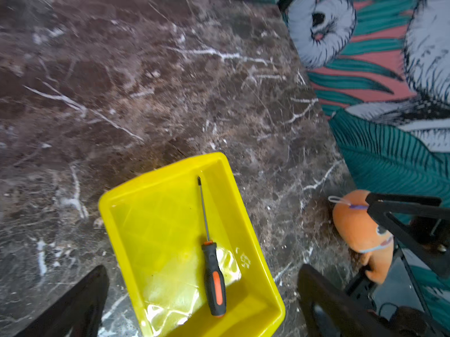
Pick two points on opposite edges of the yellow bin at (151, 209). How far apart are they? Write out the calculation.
Real span ≈ 17.5 cm
Opposite edges: (126, 285), (256, 238)
Span in pixels = √((256 − 126)² + (285 − 238)²) = 138 px
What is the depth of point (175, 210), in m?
0.311
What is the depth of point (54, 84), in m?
0.285
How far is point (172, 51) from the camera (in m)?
0.384
